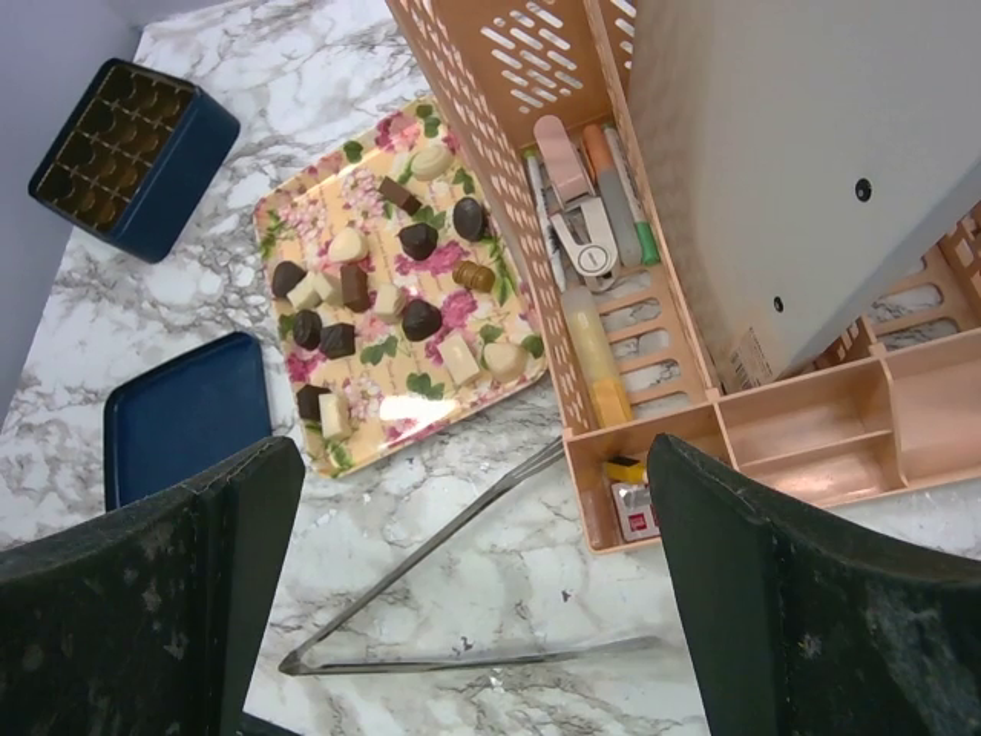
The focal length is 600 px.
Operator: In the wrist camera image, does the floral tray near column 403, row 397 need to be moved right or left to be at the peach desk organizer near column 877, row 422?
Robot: right
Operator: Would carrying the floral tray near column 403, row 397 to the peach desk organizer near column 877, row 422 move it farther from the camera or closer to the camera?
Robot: closer
